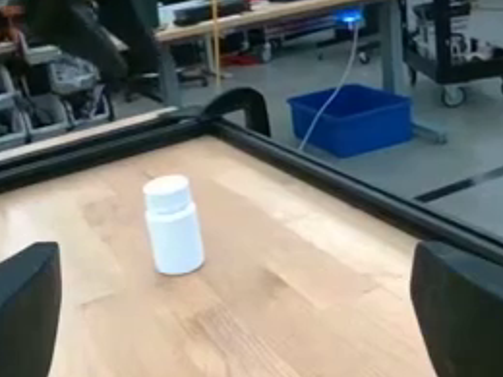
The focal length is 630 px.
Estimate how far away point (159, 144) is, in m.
0.80
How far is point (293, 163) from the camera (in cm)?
64.5
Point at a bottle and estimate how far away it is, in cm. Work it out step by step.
Pixel: (173, 221)
Edges: (163, 176), (183, 273)
Size in the image = sqrt((183 - 163)^2 + (273 - 176)^2) = 99 px
True size ≈ 7.6 cm
Depth = focal length * true size / size in the image = 630 * 7.6 / 99 = 48.4 cm
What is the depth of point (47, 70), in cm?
234.7
